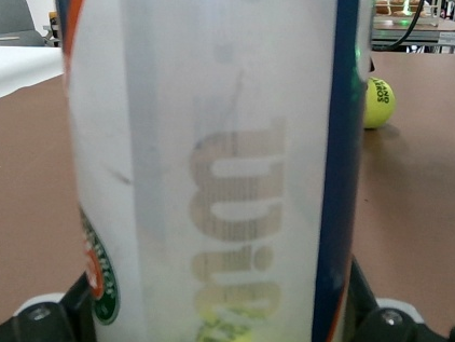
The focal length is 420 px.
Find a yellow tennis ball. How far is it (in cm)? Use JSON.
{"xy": [378, 110], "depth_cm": 50.7}
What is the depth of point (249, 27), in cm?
7.3
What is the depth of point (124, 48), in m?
0.074
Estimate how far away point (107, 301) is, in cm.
9.3
